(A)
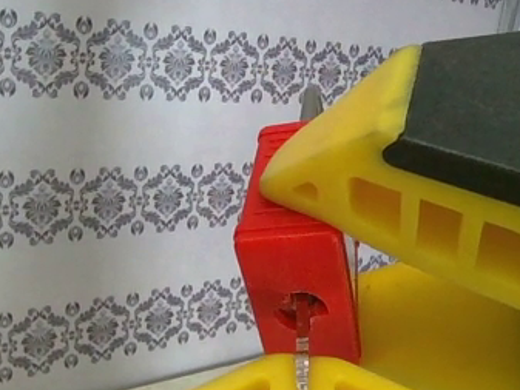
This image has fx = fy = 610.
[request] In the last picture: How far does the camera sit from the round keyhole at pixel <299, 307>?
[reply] approx. 12.1 cm
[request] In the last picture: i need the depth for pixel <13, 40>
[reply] approx. 49.5 cm
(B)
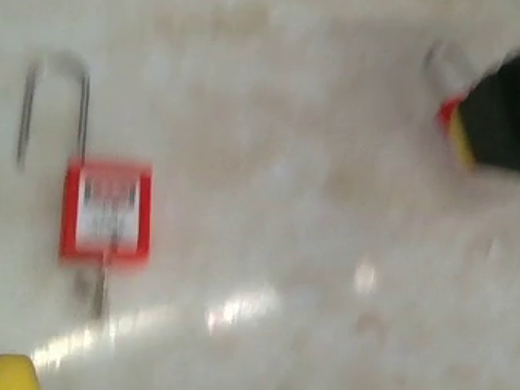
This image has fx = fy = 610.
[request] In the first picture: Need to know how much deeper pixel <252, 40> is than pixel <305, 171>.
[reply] approx. 49.6 cm
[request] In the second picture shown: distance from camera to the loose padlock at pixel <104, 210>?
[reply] approx. 28.1 cm
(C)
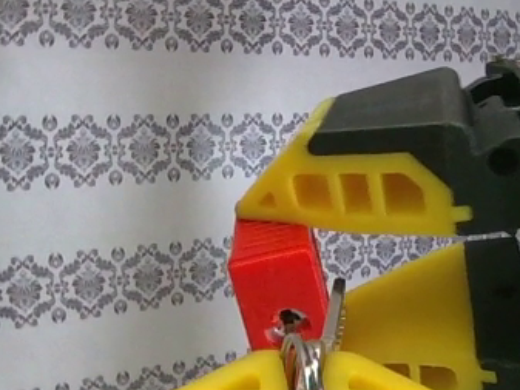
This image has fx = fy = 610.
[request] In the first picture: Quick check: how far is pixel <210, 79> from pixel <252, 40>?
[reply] approx. 5.8 cm
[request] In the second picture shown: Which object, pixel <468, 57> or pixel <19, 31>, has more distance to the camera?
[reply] pixel <468, 57>
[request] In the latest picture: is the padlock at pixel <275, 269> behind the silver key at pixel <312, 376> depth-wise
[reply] yes
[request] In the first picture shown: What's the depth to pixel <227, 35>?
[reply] approx. 58.9 cm
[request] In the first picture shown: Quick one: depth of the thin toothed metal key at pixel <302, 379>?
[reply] approx. 8.4 cm
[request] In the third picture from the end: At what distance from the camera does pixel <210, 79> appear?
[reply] approx. 59.4 cm
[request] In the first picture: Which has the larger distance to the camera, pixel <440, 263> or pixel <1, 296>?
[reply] pixel <1, 296>
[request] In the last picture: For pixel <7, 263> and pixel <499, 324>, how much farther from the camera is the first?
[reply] approx. 44.7 cm
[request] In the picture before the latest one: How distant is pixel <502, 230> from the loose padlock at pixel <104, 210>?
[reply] approx. 25.7 cm
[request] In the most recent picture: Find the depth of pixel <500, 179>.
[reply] approx. 11.8 cm
